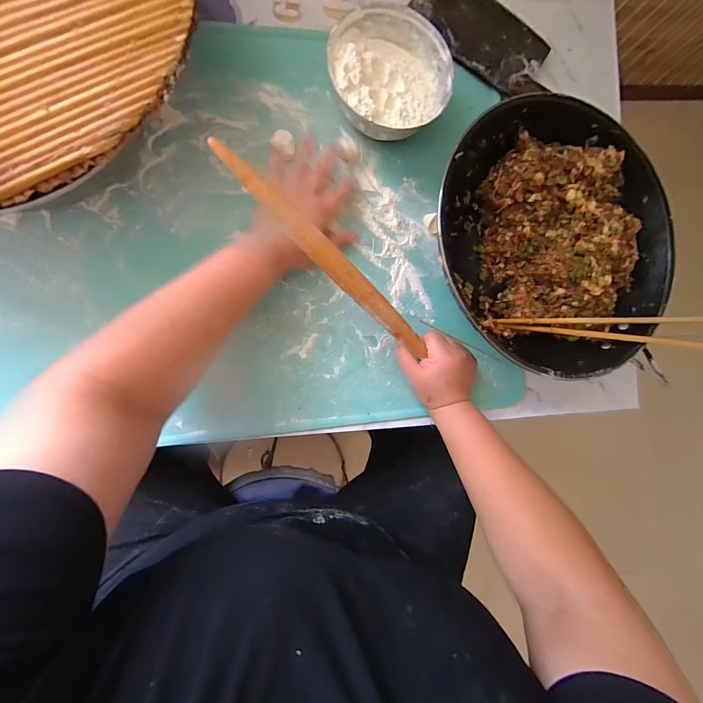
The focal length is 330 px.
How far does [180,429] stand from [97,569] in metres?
0.192

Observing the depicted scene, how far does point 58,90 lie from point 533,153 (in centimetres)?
45.6

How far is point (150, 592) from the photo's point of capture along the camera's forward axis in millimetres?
202

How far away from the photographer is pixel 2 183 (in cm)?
25.2

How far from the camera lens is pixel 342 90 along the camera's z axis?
14.37 inches

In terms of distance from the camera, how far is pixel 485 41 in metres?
0.453

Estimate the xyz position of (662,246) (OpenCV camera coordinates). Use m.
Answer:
(0.383, -0.129, 0.411)

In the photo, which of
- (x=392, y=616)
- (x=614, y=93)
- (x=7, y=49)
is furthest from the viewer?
(x=614, y=93)

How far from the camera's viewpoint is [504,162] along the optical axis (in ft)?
1.347

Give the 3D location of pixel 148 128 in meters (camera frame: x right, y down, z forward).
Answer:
(-0.234, -0.258, 0.385)

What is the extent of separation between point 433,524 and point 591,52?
0.718 m

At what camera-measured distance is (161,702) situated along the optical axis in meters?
0.145

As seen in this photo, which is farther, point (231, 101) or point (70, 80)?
point (231, 101)

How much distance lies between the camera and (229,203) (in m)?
0.393

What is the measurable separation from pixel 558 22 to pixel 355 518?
0.763 m

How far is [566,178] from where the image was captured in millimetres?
393

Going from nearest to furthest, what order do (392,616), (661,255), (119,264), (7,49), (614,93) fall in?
(392,616)
(7,49)
(119,264)
(661,255)
(614,93)

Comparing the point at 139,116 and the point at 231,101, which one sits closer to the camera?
the point at 139,116

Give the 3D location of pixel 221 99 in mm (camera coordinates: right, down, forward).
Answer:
(-156, -301, 399)

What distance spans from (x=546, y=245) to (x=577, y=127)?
218mm

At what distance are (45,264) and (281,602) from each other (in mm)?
415

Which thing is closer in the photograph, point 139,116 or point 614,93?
point 139,116

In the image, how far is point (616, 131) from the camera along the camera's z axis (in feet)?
1.290
